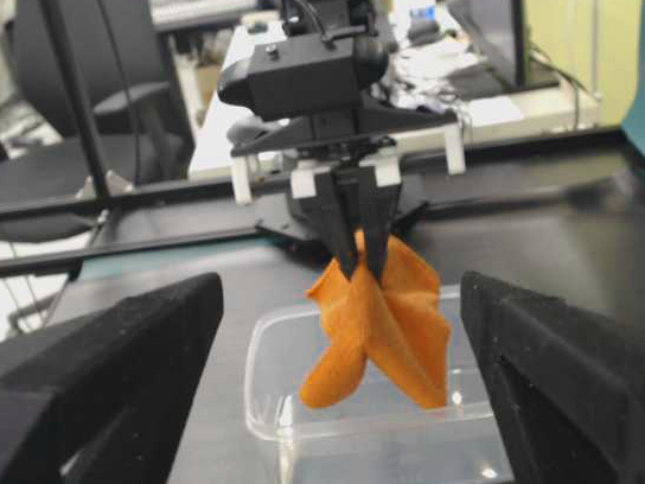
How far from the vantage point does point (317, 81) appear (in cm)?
43.2

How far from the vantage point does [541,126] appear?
1.153 metres

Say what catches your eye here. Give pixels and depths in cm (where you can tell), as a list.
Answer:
- towel (384, 316): 41.2 cm
- container (366, 443)

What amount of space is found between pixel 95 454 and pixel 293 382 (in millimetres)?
451

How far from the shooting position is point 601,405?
0.098m

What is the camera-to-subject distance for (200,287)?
0.150 meters

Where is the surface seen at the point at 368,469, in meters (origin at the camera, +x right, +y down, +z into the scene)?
(0.028, 0.139, 0.469)

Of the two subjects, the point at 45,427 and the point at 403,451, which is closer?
the point at 45,427

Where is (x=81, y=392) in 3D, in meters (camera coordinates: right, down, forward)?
(-0.031, 0.020, 0.100)

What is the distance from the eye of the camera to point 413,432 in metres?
0.454

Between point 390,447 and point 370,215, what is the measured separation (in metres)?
0.140

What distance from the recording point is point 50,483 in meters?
0.090

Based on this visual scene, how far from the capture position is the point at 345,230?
457mm

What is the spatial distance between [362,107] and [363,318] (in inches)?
5.71

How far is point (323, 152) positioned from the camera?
0.490 metres

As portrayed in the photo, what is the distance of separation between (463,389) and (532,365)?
45.2 cm
